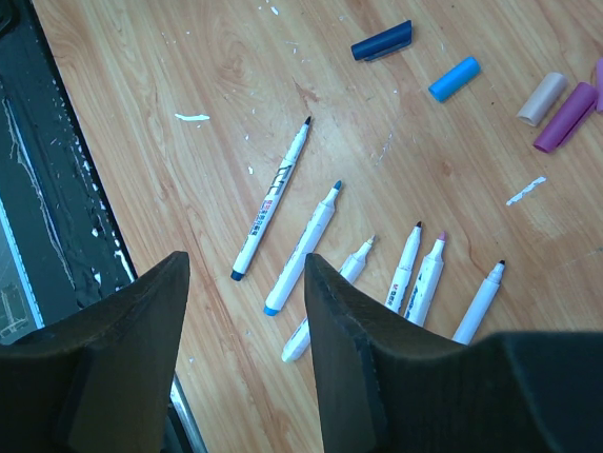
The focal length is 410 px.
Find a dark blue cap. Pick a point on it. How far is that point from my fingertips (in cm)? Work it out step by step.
Where the fingertips would meet: at (245, 264), depth ≈ 14.9 cm
Dark blue cap: at (396, 38), depth ≈ 27.3 cm
Forward = object depth - fingertip depth = 27.3 - 14.9 = 12.4 cm
Right of the fingertips ≈ 9.6 cm
Down from the fingertips ≈ -13.5 cm
Distance = √(forward² + right² + down²) = √(12.4² + 9.6² + (-13.5)²) = 20.7 cm
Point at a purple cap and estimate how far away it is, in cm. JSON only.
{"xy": [578, 106], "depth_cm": 23.3}
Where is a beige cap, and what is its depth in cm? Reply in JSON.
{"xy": [555, 81], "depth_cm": 23.9}
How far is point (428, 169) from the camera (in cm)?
27.3
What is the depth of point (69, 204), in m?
0.394
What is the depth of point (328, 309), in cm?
9.7
